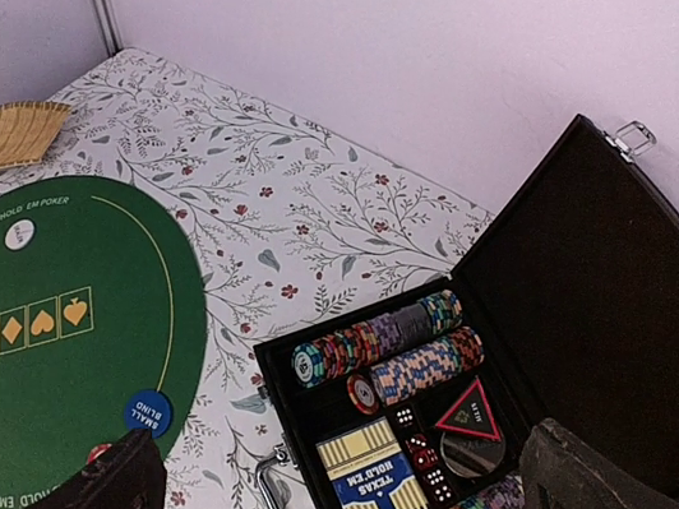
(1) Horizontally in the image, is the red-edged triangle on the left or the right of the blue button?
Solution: right
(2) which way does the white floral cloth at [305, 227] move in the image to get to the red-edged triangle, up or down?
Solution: down
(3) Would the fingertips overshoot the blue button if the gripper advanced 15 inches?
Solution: Yep.
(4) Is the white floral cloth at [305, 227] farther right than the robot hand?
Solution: Nope.
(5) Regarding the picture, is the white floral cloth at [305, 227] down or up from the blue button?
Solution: up
